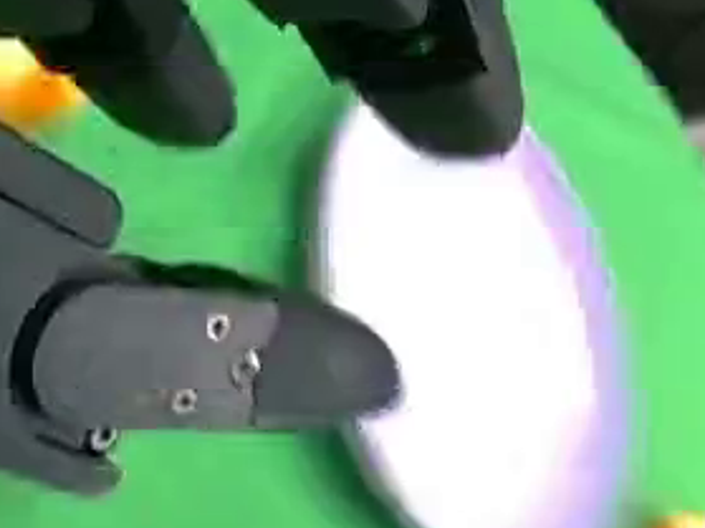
What depth would a depth sensor at the camera report for pixel 251,483?
=> approx. 0.294 metres
What depth would a depth sensor at the camera report for pixel 607,8?
=> approx. 1.105 metres
What depth would a depth sensor at the camera report for pixel 329,99?
=> approx. 0.368 metres
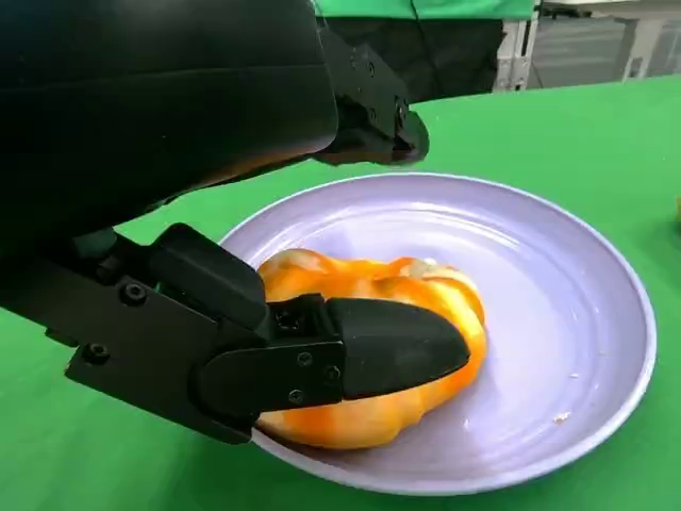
What depth would a depth sensor at the camera report for pixel 522,353?
=> approx. 0.176 metres
What depth would a depth sensor at the camera report for pixel 4,322?
=> approx. 0.218 metres
What depth would a depth sensor at the camera report for pixel 432,159?
=> approx. 0.355 metres
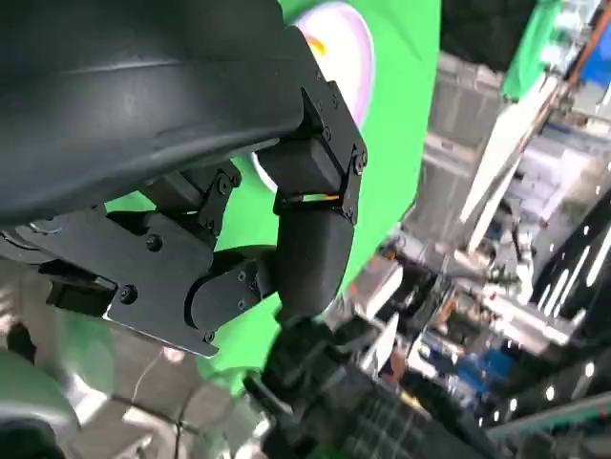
What depth would a depth sensor at the camera report for pixel 571,422?
=> approx. 2.957 metres
What depth would a depth sensor at the camera report for pixel 256,236?
=> approx. 0.456 metres
What depth would a depth sensor at the camera report for pixel 523,90?
=> approx. 1.031 metres
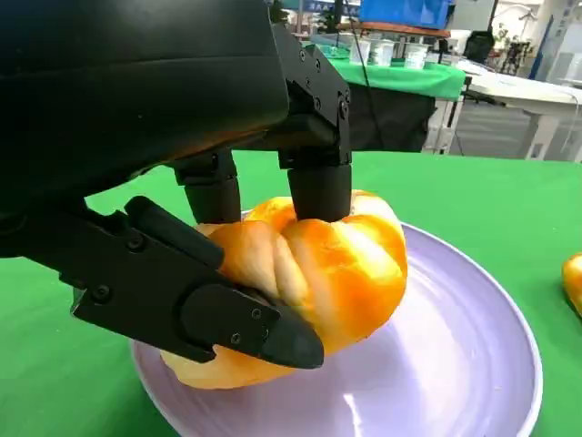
What depth would a depth sensor at the camera report for pixel 474,208?
=> approx. 0.362 metres
What depth would a depth sensor at the camera report for pixel 522,367?
=> approx. 0.160 metres
What depth would a depth sensor at the camera report for pixel 476,292?
=> approx. 0.207 metres
